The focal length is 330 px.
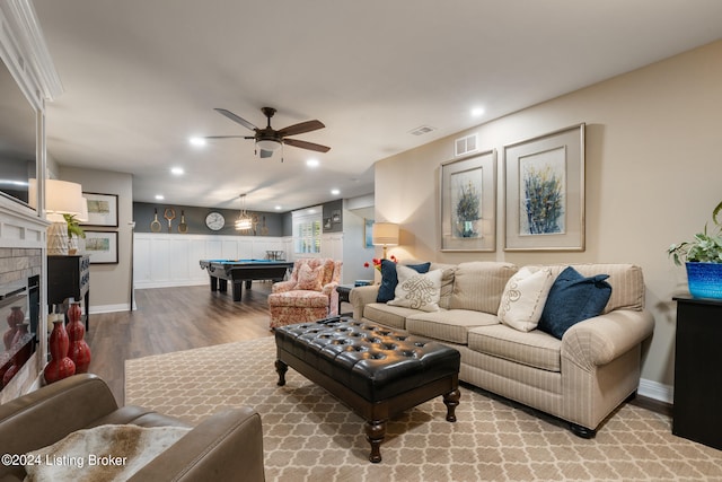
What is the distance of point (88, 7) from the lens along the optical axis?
1.90 metres

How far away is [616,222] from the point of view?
2.62 m

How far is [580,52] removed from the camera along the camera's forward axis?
2.32m

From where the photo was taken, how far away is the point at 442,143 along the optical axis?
13.5ft

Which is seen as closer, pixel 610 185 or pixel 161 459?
pixel 161 459

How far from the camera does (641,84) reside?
2.52 metres

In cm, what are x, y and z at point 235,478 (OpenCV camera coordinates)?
(-32, 60, 84)

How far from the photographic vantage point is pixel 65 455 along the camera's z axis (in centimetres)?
93

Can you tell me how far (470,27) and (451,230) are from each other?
228 cm

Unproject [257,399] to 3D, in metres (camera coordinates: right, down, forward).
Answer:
(-0.75, 1.14, 2.41)

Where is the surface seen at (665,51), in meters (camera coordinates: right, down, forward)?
(2.11, -1.32, 2.31)

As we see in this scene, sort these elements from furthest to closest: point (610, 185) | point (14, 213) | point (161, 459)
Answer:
point (610, 185)
point (14, 213)
point (161, 459)

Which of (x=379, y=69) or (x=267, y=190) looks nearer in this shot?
(x=379, y=69)

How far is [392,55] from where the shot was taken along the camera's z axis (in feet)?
7.79

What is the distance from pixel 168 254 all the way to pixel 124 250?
422 centimetres

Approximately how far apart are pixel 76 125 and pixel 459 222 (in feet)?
14.4

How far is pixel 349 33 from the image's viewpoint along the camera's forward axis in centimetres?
213

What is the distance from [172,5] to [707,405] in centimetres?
373

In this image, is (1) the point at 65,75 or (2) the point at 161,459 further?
(1) the point at 65,75

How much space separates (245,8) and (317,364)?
2.15 metres

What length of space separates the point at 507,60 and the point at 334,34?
1263 mm

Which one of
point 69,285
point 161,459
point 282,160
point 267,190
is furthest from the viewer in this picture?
point 267,190

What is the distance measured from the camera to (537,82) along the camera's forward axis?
2.73m
